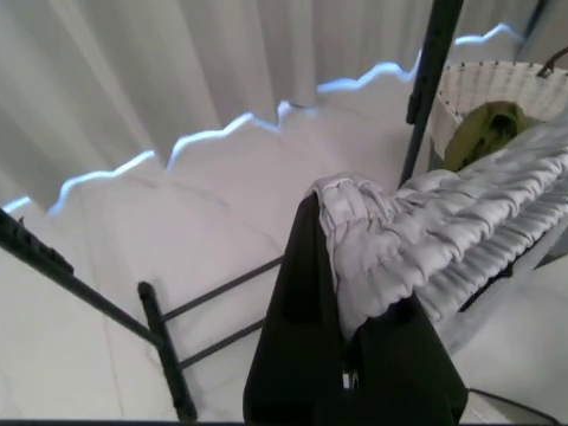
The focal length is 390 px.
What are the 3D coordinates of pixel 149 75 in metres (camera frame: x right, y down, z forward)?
(-0.398, -0.413, 1.156)

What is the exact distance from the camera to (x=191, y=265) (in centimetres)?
113.9

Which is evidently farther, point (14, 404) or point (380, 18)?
point (380, 18)

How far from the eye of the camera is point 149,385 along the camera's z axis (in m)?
0.967

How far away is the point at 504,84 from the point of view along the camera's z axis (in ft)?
2.913

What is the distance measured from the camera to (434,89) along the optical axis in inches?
27.68

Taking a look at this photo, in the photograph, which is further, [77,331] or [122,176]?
[122,176]

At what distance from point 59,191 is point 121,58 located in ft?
1.722

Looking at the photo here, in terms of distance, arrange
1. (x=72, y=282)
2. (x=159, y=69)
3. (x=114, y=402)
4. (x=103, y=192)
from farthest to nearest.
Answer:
(x=103, y=192) → (x=159, y=69) → (x=114, y=402) → (x=72, y=282)

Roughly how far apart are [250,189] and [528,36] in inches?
48.51

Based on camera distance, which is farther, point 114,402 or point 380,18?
point 380,18

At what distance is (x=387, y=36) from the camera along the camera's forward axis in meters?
1.410

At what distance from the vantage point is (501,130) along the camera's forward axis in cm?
66.1

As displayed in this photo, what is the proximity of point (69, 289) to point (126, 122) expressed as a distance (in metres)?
0.748

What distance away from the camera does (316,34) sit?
1239mm

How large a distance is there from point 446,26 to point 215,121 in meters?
0.918

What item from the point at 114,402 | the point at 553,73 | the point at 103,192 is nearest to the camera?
the point at 553,73

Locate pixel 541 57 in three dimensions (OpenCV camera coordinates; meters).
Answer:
(0.980, -0.592, 1.395)

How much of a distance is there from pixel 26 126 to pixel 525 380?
151.4 centimetres

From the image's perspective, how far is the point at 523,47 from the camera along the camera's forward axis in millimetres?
1446

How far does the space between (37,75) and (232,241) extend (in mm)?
694

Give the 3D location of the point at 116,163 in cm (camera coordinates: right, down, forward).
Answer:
(-57.7, -17.0, 134.5)

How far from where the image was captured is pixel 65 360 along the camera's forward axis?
1018 millimetres
